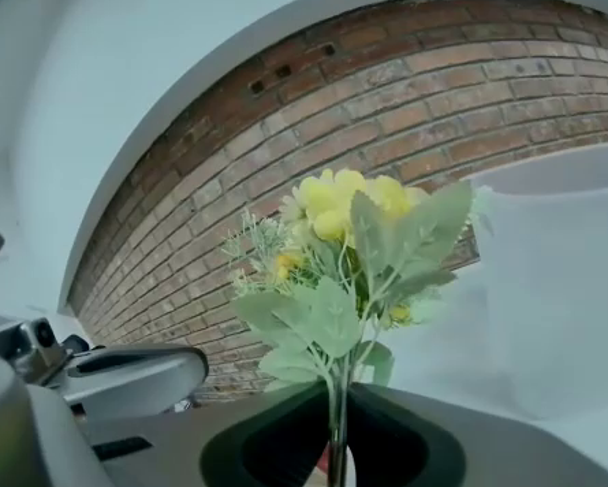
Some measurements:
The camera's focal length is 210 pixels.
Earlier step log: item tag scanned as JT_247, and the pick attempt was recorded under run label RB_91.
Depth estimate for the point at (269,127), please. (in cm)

49.0

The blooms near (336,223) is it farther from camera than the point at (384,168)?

No

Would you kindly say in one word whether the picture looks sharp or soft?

Soft

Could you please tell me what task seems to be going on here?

Holding or moving artificial-looking flowers

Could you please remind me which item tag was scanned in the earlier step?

The item tag scanned earlier was JT_247.

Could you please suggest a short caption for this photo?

Yellow bouquet against a brick wall

